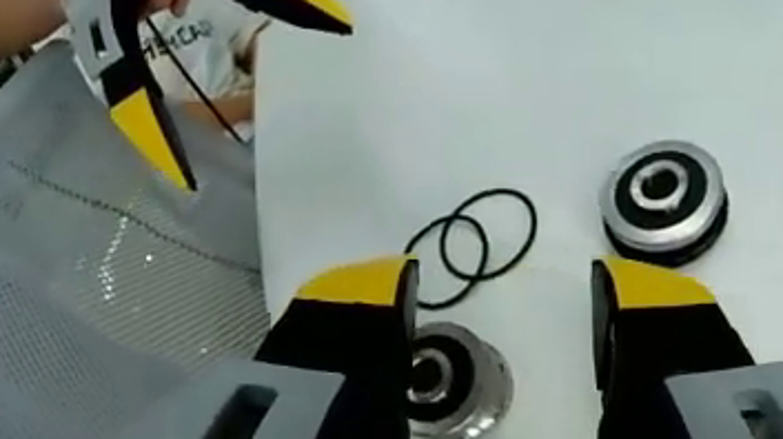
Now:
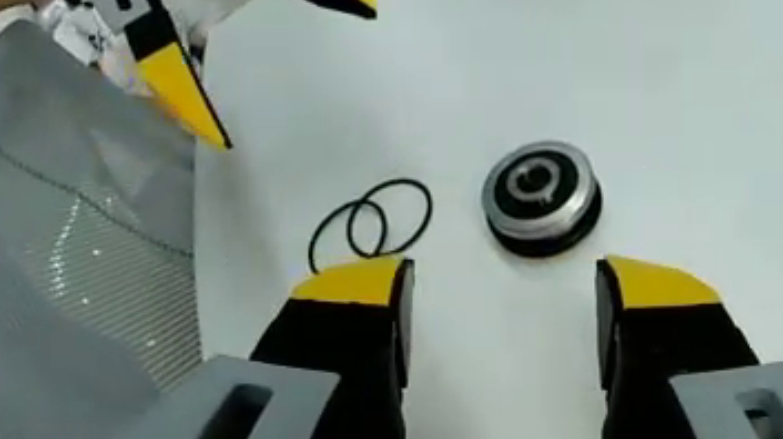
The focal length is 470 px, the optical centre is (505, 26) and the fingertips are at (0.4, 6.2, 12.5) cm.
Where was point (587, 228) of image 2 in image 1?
[714, 236]
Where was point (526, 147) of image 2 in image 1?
[645, 148]
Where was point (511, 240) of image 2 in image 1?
[636, 252]
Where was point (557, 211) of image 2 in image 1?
[687, 219]
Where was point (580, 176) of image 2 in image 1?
[708, 180]
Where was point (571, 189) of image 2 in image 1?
[700, 195]
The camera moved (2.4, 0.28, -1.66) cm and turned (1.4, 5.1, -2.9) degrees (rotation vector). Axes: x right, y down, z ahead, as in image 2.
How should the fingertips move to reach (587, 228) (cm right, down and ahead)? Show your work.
Match in image 1: (714, 236)
Lens distortion: too large to triangulate
Depth by eye ≈ 15.0 cm
Right of the camera ≈ 2.8 cm
Down from the camera ≈ 7.0 cm
From the fingertips = (right, down, depth) - fingertips = (2.8, 7.0, 15.0) - (0.4, 6.2, 12.5) = (2.4, 0.8, 2.5) cm
Between the fingers? no
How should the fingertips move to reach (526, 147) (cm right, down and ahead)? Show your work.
Match in image 1: (645, 148)
Lens distortion: too large to triangulate
Depth by eye ≈ 17.6 cm
Right of the camera = (x - centre x) * depth / focal length = (526 - 505) * 17.6 / 470 = 0.8 cm
Down from the camera = (y - centre y) * depth / focal length = (147 - 26) * 17.6 / 470 = 4.5 cm
From the fingertips = (right, down, depth) - fingertips = (0.8, 4.5, 17.6) - (0.4, 6.2, 12.5) = (0.4, -1.7, 5.1) cm
Between the fingers? no
